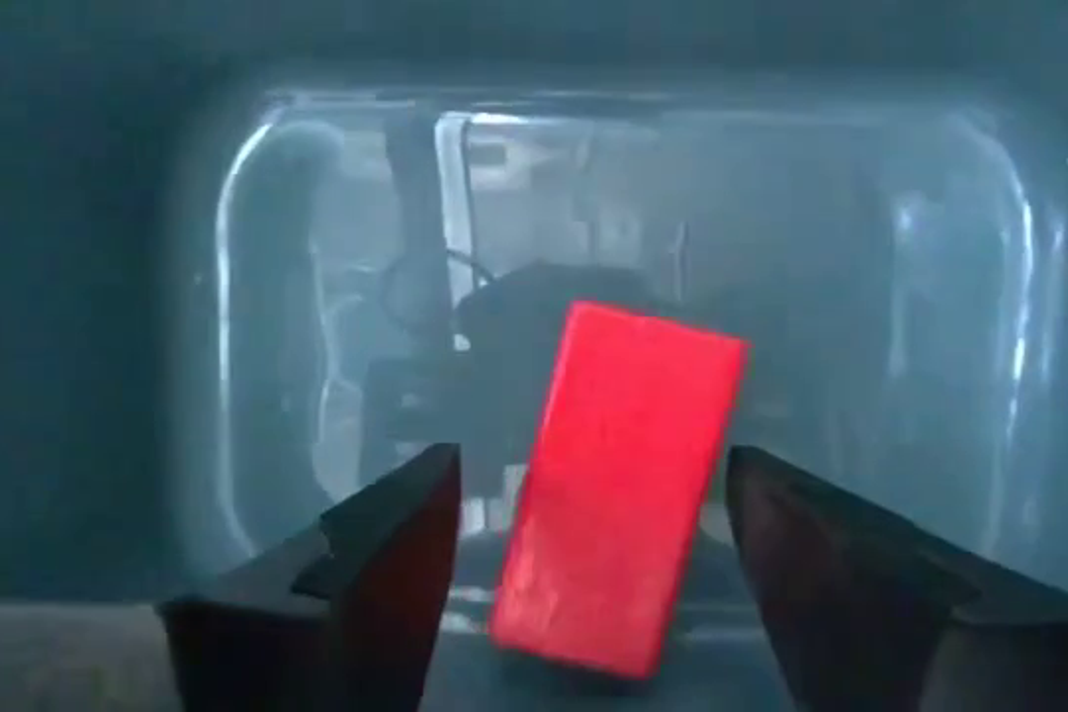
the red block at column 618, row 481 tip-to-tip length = 0.063 meters
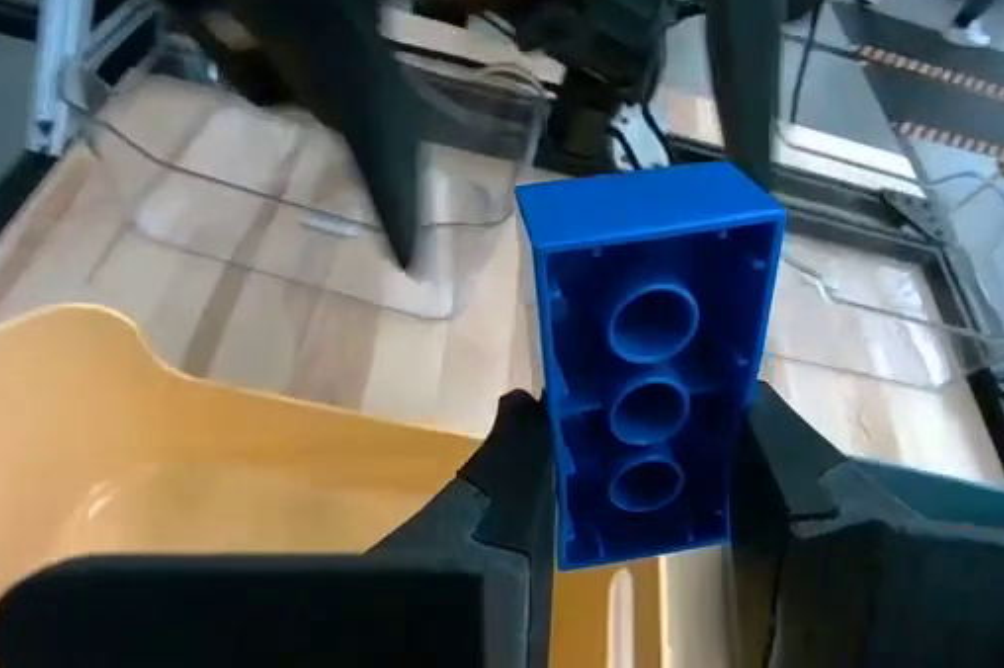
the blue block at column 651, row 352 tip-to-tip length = 0.052 meters
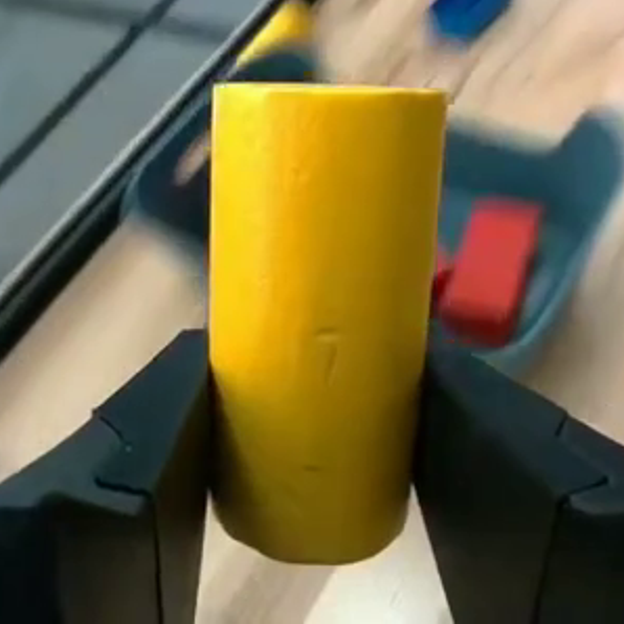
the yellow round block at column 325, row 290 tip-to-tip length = 0.059 meters
